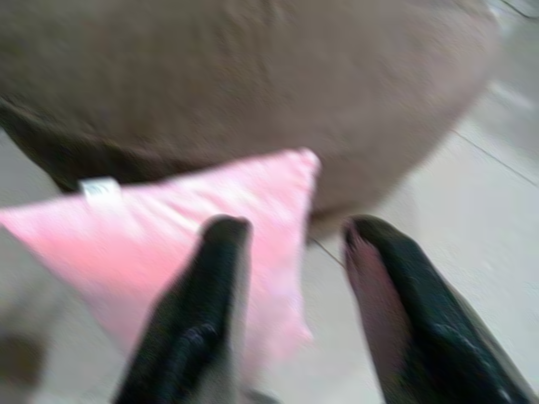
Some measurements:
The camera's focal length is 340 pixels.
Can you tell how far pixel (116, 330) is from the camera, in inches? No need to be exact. 13 in
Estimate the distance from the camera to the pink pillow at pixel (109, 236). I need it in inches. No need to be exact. 11 in
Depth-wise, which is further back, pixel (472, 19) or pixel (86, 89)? pixel (472, 19)
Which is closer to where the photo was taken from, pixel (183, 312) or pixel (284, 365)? pixel (183, 312)
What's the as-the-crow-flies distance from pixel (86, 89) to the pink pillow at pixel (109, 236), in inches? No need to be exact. 6 in
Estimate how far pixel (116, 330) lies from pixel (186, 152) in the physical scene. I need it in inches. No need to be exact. 8 in
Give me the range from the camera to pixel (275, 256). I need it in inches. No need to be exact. 13 in
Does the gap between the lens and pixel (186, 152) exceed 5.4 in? yep
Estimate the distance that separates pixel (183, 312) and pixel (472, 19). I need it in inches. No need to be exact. 23 in
